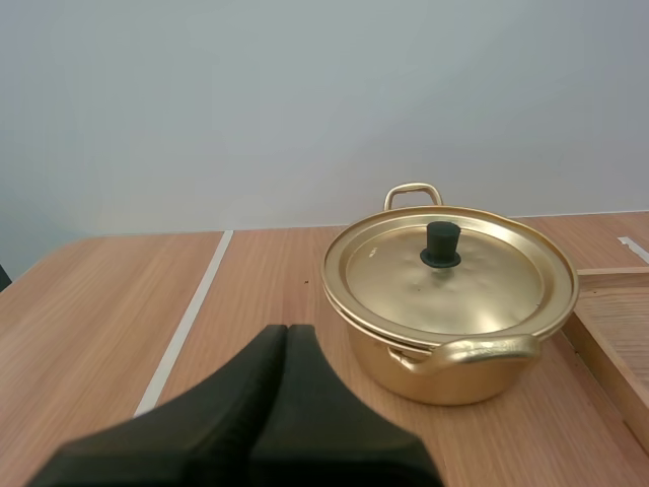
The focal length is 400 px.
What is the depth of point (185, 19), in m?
0.372
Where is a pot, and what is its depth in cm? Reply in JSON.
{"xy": [449, 294], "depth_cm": 24.4}
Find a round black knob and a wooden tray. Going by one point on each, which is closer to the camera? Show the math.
Round black knob: at (440, 254), depth ≈ 26.5 cm
Wooden tray: at (606, 330), depth ≈ 29.8 cm
Comparison: 26.5 < 29.8
Answer: round black knob
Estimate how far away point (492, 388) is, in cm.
24.6
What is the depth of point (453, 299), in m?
0.240
